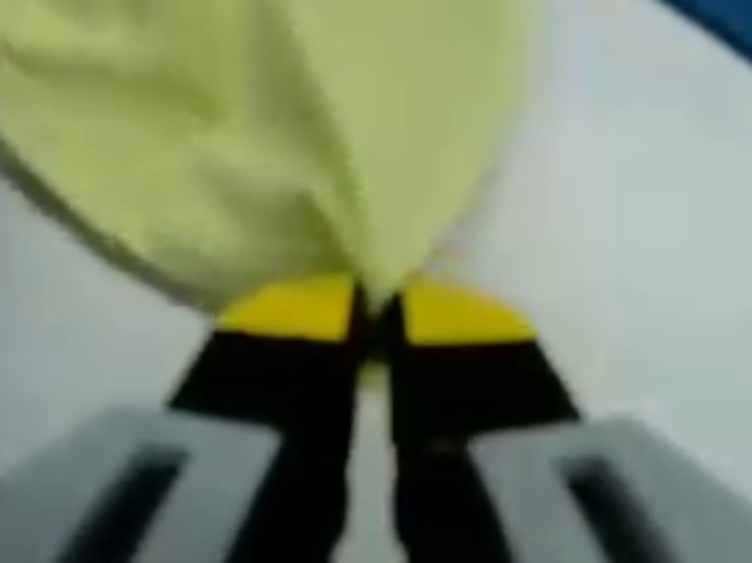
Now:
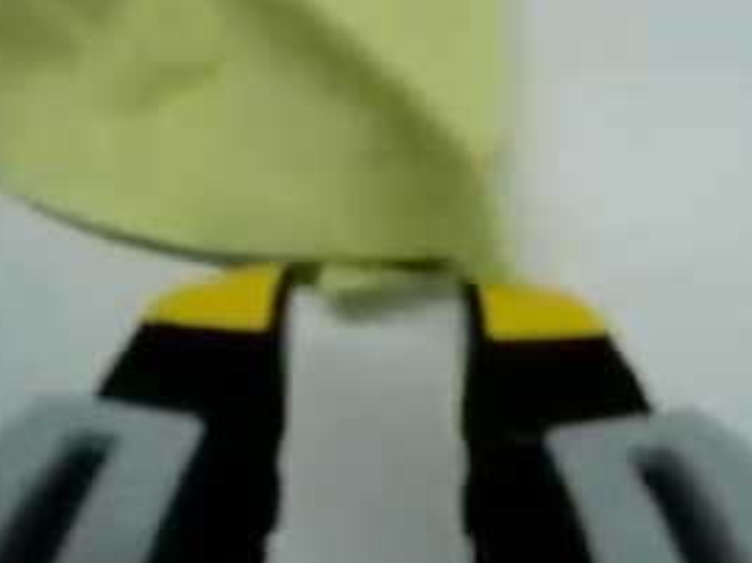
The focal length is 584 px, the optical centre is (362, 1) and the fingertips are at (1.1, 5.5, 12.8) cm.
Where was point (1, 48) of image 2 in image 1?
[32, 20]
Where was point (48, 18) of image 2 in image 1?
[87, 2]
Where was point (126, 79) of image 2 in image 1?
[146, 89]
